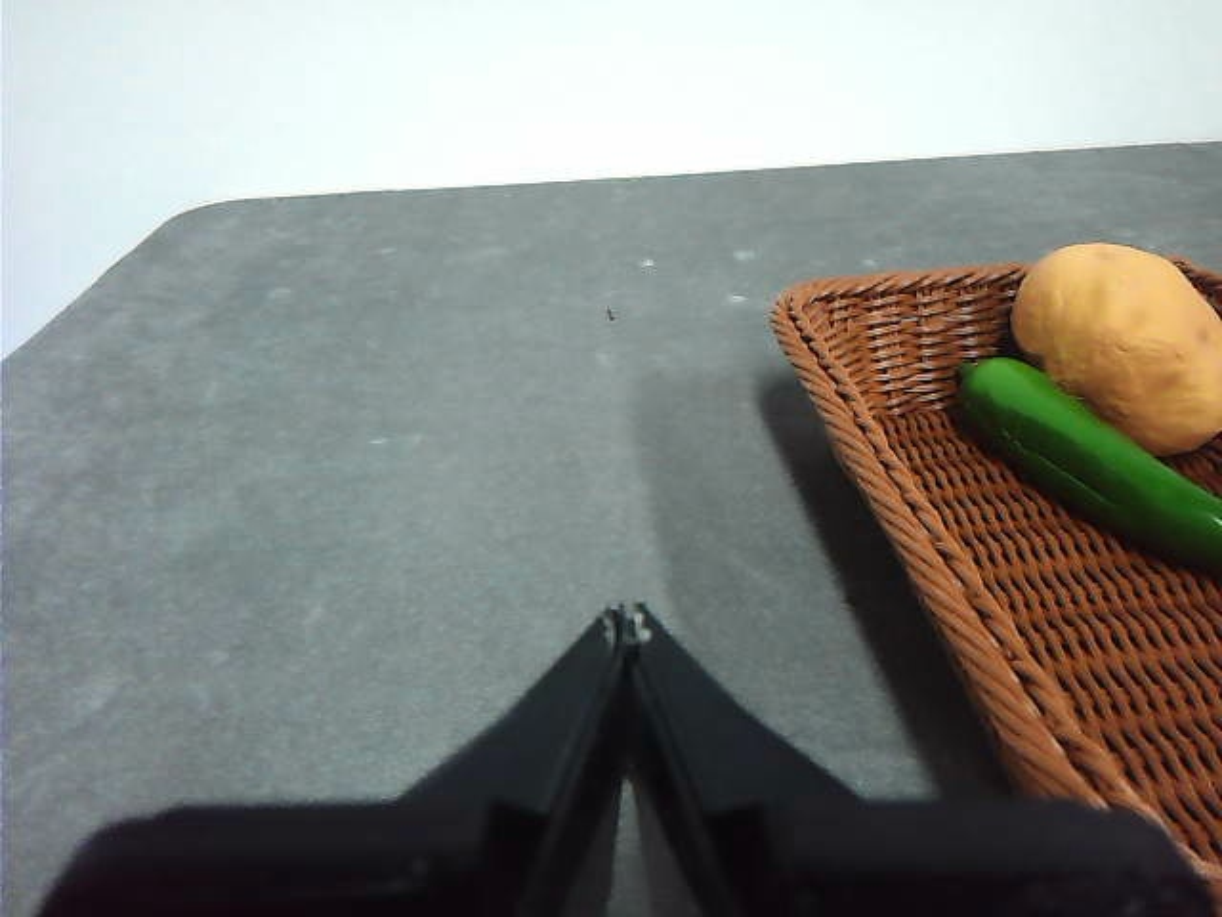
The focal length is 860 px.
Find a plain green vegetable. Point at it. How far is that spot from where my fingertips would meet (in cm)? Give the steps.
Where the fingertips would meet: at (632, 668), depth ~ 12.3 cm
Plain green vegetable: at (1089, 459), depth ~ 30.5 cm
Ahead = object depth - fingertip depth = 30.5 - 12.3 = 18.2 cm
Right of the fingertips ~ 16.1 cm
Down from the fingertips ~ -3.0 cm
Straight-line distance = sqrt(ahead**2 + right**2 + down**2) = sqrt(18.2**2 + 16.1**2 + (-3.0)**2) = 24.5 cm
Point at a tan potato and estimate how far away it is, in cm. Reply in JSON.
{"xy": [1127, 342], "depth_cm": 31.7}
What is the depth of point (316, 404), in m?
0.433
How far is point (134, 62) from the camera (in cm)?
66.9
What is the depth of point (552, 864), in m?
0.076
